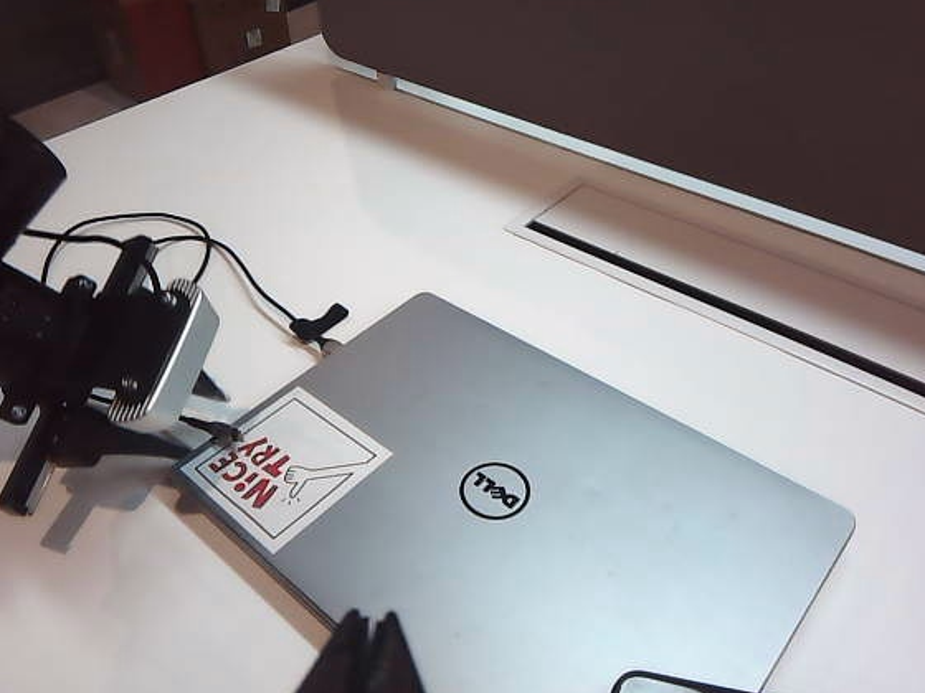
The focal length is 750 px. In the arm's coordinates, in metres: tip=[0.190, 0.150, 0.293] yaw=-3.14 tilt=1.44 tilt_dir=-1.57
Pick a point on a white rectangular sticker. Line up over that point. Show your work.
White rectangular sticker: pixel (298, 457)
Going straight down, the gripper lands: below the image
Offset right in the image ~ -0.085 m
Offset up in the image ~ 0.258 m
Image right, in the arm's axes = (cos(yaw), sin(yaw)) = (cos(-3.14), sin(-3.14)) = (-1.000, -0.002)
Image up, in the arm's axes = (-sin(yaw), cos(yaw)) = (0.002, -1.000)
Move = offset right * image right + offset up * image up = -0.085 * (-1.000, -0.002) + 0.258 * (0.002, -1.000) = (0.086, -0.258) m
Target = tip + move = (0.190, 0.150) + (0.086, -0.258) = (0.276, -0.108) m
Distance to move = sqrt(0.086**2 + (-0.258)**2) = 0.272 m
Lined up before the move (within 0.02 m)? 0.272 >= 0.02, so no
